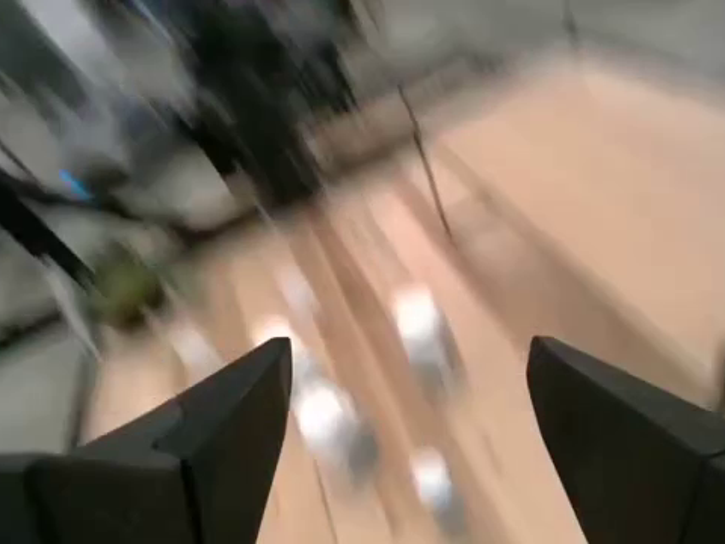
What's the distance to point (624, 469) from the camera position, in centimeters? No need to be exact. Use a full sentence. Point (624, 469) is at a depth of 7 cm.
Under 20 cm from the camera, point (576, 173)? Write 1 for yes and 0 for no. 0
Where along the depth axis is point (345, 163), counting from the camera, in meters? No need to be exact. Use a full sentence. Point (345, 163) has a depth from the camera of 0.85 m.
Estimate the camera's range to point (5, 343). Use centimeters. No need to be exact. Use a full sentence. In camera coordinates, point (5, 343) has a depth of 81 cm.
